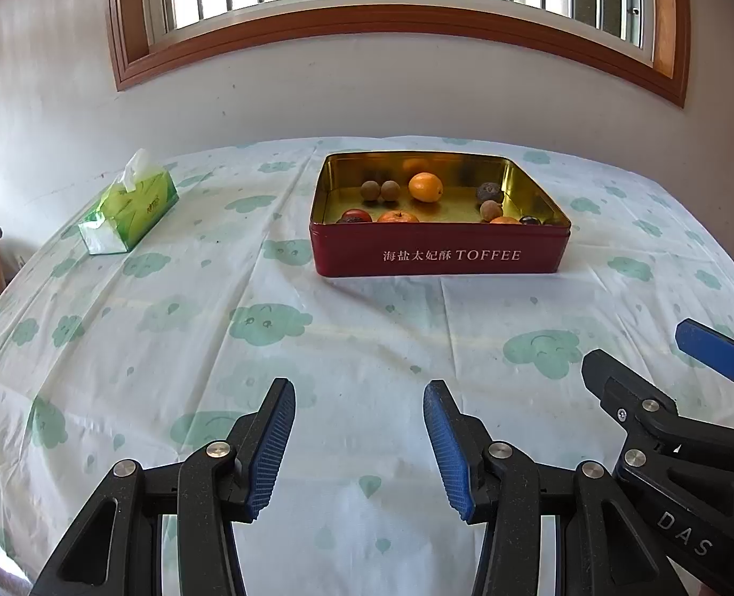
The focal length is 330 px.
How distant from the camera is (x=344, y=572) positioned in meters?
0.120

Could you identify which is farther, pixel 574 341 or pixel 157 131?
pixel 157 131

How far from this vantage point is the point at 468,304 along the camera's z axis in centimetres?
25.4

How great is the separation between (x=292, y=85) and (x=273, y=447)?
0.752 meters

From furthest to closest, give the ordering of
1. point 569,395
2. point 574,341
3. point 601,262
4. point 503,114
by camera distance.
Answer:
point 503,114 → point 601,262 → point 574,341 → point 569,395

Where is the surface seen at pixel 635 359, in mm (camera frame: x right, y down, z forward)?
(224, 50, 202)

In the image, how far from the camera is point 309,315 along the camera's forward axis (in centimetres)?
24.9

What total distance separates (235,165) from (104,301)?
34.4 cm

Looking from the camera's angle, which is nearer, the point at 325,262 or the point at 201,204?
the point at 325,262

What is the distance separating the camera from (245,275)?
0.938 ft

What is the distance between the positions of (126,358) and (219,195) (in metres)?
0.288

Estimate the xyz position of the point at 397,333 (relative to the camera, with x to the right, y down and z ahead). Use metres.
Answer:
(0.022, 0.026, 0.235)

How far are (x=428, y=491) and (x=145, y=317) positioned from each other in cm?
26.8

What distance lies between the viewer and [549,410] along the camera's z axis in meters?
0.182

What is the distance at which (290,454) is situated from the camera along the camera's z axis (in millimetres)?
170

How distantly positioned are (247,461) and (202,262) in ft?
0.932

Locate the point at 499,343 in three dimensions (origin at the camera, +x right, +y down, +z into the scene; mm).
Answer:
(97, 33, 225)

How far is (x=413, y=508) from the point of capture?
5.73 inches

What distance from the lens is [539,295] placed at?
0.260m

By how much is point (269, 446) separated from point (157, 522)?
0.040 m

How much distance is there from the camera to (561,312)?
0.244 meters

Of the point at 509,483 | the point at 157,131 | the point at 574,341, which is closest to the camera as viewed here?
the point at 509,483

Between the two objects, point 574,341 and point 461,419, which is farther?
point 574,341
